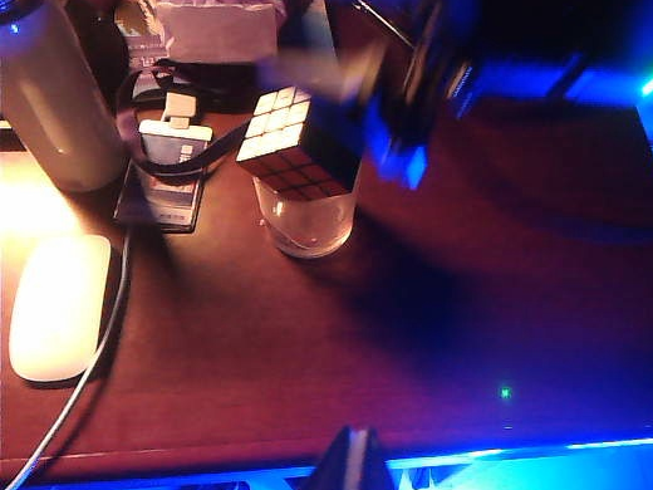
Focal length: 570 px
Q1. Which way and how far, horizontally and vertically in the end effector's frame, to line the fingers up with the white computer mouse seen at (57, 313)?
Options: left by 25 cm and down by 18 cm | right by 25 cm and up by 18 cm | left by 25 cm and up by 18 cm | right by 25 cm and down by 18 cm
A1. left by 25 cm and down by 18 cm

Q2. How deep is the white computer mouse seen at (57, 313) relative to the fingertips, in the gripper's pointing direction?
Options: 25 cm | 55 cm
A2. 25 cm

